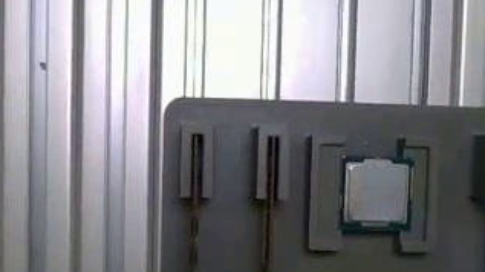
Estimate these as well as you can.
Is the square silver processor chip small enough across to fit a 7.9 cm opening?
yes
distance from camera to the square silver processor chip? Roughly is fine. Reply in plain English.
30 cm, roughly.
